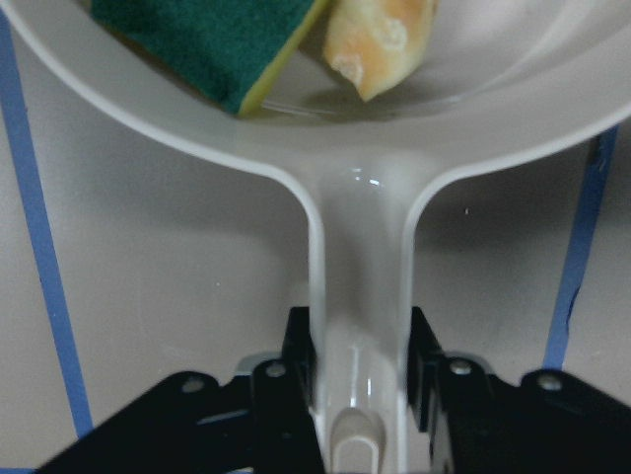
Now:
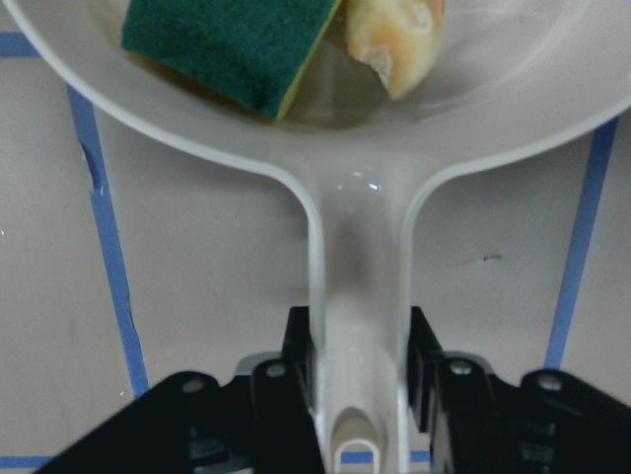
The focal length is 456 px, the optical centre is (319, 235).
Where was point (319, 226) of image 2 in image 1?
moved
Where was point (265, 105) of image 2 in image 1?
moved
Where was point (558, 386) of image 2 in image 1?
on the gripper
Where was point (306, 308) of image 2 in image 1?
on the gripper
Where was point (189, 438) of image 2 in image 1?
on the gripper
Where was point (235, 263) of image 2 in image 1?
out of view
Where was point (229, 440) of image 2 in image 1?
on the gripper
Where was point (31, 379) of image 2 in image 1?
hidden
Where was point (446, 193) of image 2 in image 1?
out of view
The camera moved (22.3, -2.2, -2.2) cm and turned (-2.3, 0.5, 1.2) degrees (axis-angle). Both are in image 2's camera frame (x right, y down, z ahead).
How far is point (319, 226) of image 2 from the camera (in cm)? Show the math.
In image 1: it moved, so can't triangulate
Depth ≈ 13.8 cm
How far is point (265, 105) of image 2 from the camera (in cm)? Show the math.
In image 1: it moved, so can't triangulate
Depth ≈ 16.1 cm
